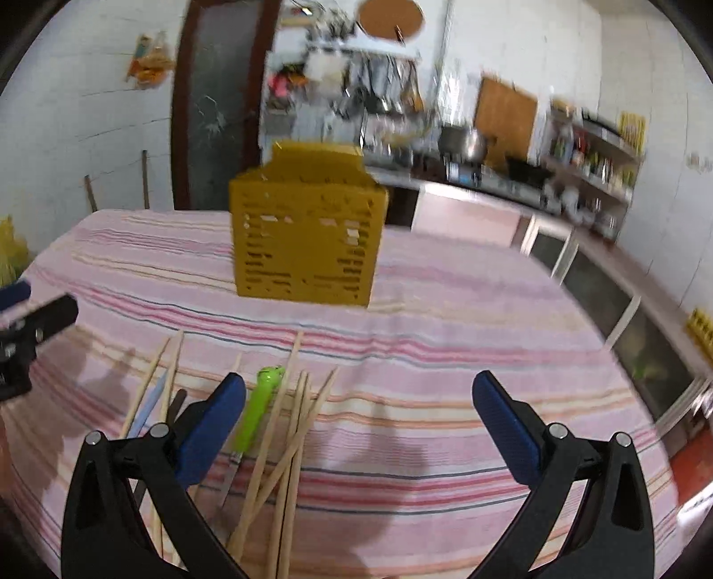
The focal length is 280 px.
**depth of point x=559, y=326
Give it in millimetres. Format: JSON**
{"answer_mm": 312}

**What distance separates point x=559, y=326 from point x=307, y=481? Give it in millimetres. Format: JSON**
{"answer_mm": 367}

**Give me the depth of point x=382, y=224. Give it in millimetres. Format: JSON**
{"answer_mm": 259}

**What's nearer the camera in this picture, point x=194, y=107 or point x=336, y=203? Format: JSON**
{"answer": "point x=336, y=203"}

